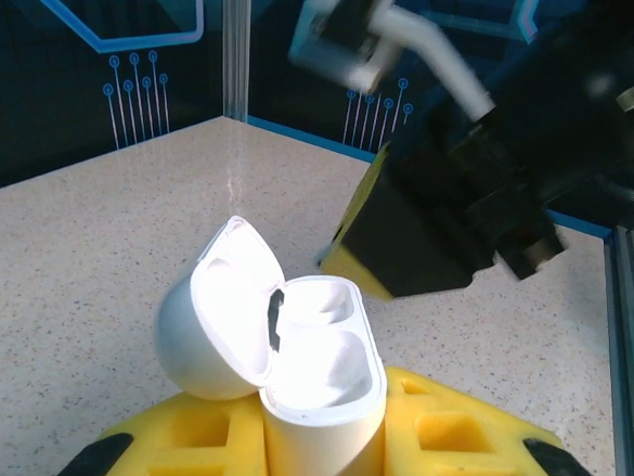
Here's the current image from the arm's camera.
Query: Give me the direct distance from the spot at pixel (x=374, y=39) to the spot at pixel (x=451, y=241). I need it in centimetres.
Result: around 8.3 cm
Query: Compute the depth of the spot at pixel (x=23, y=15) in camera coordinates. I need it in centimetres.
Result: around 51.4 cm
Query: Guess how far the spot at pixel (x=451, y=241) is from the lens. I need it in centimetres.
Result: around 17.2 cm
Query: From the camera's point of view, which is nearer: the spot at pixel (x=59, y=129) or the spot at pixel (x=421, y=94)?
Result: the spot at pixel (x=59, y=129)
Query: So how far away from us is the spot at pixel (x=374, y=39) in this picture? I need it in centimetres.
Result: around 14.7 cm
